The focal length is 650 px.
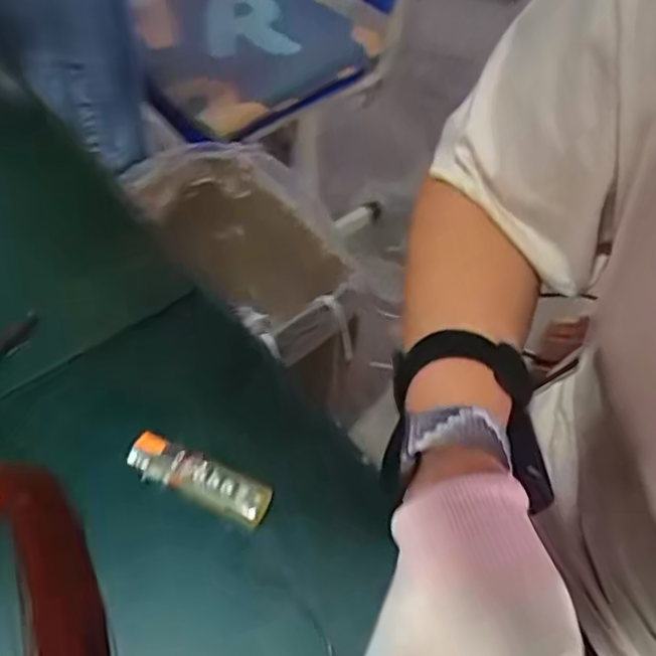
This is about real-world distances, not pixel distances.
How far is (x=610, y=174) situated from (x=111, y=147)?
95.7 cm

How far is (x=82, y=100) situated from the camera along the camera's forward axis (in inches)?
37.41

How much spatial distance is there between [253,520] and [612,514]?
21.2 centimetres

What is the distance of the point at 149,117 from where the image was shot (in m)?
1.294

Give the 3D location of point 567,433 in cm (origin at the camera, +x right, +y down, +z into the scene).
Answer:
(18.7, 8.2, 50.6)

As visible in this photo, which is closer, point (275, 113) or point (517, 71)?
point (517, 71)

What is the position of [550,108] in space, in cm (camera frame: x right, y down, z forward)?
(11.4, -11.3, 33.3)

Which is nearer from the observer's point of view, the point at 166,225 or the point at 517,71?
the point at 517,71

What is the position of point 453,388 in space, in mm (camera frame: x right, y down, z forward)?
(64, 31, 333)

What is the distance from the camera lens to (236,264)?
3.653 ft

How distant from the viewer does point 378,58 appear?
119.5 centimetres

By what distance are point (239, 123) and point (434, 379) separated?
33.17 inches

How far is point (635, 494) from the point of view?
0.350 metres

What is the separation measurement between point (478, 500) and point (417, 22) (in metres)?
1.195

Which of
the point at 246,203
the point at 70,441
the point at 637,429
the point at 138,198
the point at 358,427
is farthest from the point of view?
the point at 358,427

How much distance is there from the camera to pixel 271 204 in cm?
108.3

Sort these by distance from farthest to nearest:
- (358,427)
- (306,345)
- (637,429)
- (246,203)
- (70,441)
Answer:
(358,427), (246,203), (306,345), (70,441), (637,429)

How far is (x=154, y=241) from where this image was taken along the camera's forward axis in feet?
3.172

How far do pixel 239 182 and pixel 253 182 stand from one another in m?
0.025

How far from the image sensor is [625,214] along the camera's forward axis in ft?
1.009

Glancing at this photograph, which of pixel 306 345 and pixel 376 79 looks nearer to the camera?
pixel 306 345

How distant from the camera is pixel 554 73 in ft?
1.062

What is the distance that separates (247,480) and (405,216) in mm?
1326
